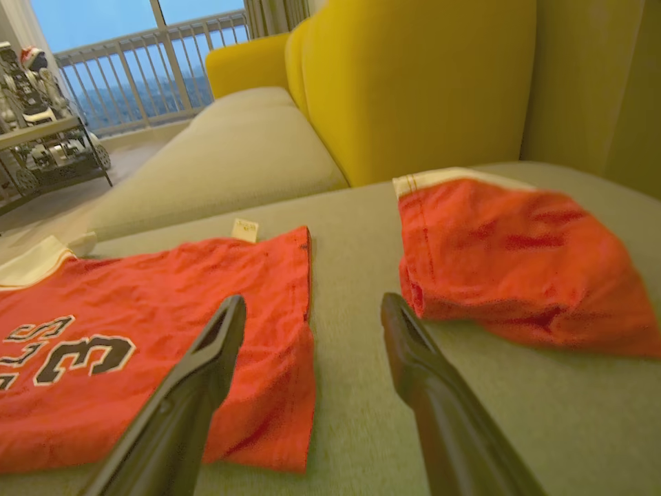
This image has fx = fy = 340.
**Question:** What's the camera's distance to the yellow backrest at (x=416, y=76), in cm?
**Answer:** Looks like 57.8 centimetres.

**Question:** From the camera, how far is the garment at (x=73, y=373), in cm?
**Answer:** The garment at (x=73, y=373) sits about 23.1 centimetres away.

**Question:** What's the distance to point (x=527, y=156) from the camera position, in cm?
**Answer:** It's 67.4 centimetres away.

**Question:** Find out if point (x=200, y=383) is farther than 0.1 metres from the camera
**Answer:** no

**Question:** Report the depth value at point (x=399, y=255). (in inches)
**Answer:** 12.5 inches from the camera.

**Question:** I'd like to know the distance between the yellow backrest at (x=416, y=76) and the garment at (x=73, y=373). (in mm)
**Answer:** 604 millimetres or so.

